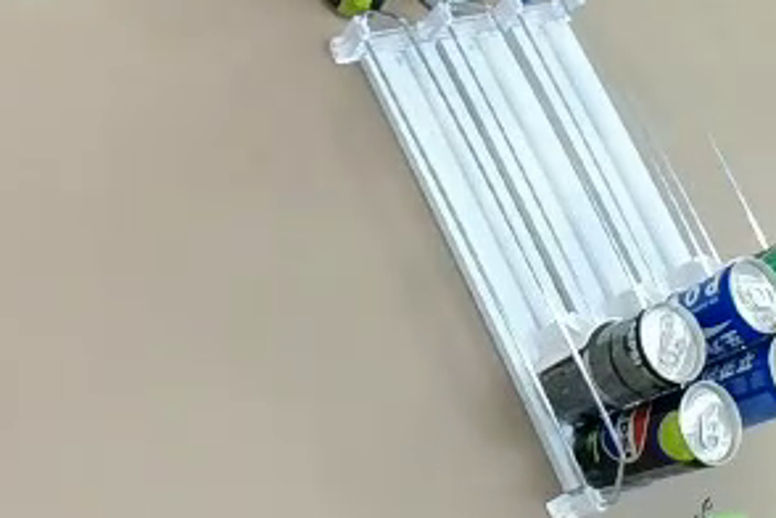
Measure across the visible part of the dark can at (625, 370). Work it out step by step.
Physical size ≈ 5.4 cm
Edge pixels: (607, 323), (639, 404)
Size in pixels = √((639 - 607)² + (404 - 323)²) = 87 px
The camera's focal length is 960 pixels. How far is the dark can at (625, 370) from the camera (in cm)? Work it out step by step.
Depth = focal length × physical size / size in pixels = 960 × 5.4 / 87 = 59.6 cm
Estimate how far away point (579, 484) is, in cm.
63.6
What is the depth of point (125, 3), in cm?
62.5
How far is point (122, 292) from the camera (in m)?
0.559
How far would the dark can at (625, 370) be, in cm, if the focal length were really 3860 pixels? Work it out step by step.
Depth = focal length × physical size / size in pixels = 3860 × 5.4 / 87 = 239.6 cm
